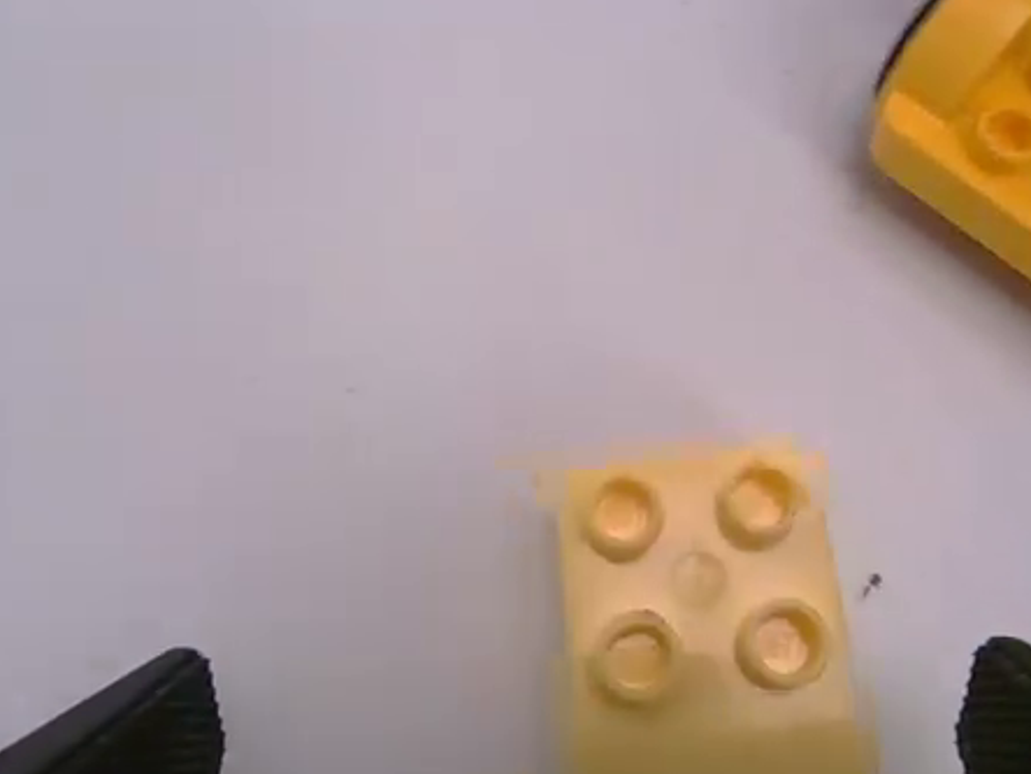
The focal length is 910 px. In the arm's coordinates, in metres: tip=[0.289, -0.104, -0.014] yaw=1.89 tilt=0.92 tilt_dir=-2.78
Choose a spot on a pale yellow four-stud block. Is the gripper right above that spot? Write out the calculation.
Pale yellow four-stud block: pixel (700, 638)
Spot straight below the gripper: (596, 703)
Offset right in the image: about 0.012 m
Offset up in the image: about 0.007 m
Image right, in the arm's axes = (cos(yaw), sin(yaw)) = (cos(1.89), sin(1.89)) = (-0.314, 0.949)
Image up, in the arm's axes = (-sin(yaw), cos(yaw)) = (-0.949, -0.314)
Move = offset right * image right + offset up * image up = 0.012 * (-0.314, 0.949) + 0.007 * (-0.949, -0.314) = (-0.010, 0.009) m
New position = tip + move = (0.289, -0.104) + (-0.010, 0.009) = (0.279, -0.095) m
Distance to move = sqrt((-0.010)^2 + 0.009^2) = 0.013 m
Lined up (within 0.02 m)? 0.013 < 0.02, so yes
